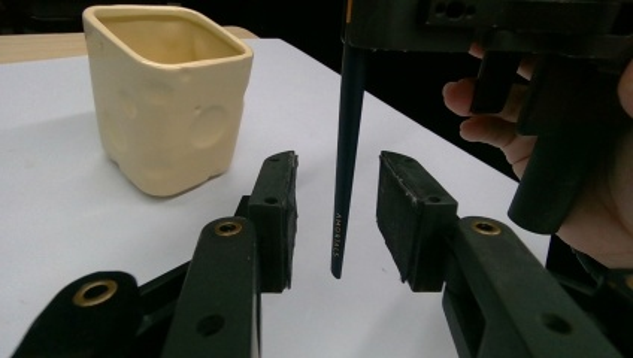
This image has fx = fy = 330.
### How far from the camera would you say point 23,149 is?
239 millimeters from the camera.

### What distance separates point 481,206 from the camera?
I'd say 368 millimeters.

### Looking at this photo, what's the depth of point 409,248?
That's 82 millimeters.

### How far off is point 506,111 from whoever took this picture?
I'd estimate 159 millimeters.

### Estimate the real-world distance between point 23,149 and point 506,111.
323 millimeters or so.

### I'm trying to figure out how much farther back point 139,178 is than point 391,200. Any idea?
by 135 millimeters

### Camera-to-point 450,273 range?
Approximately 77 millimeters.

### Quick check: how far is point 391,200 from point 409,248?
It comes to 16 millimeters.

